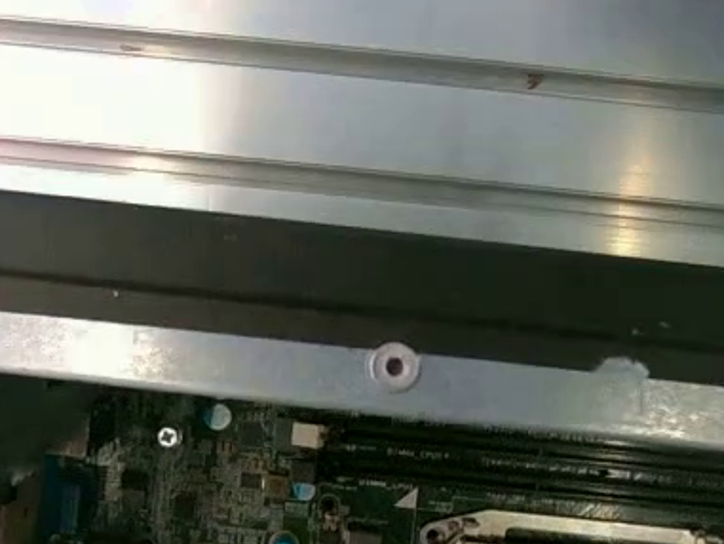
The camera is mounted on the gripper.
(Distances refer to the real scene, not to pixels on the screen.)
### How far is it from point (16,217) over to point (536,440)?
I get 7.3 in.

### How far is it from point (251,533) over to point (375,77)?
I get 6.1 in.

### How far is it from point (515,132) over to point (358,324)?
I get 7.9 in.

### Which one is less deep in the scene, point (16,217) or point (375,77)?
Point (16,217), by the look of it.

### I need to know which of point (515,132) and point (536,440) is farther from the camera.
Point (515,132) is deeper.

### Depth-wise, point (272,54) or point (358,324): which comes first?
I'd say point (358,324).

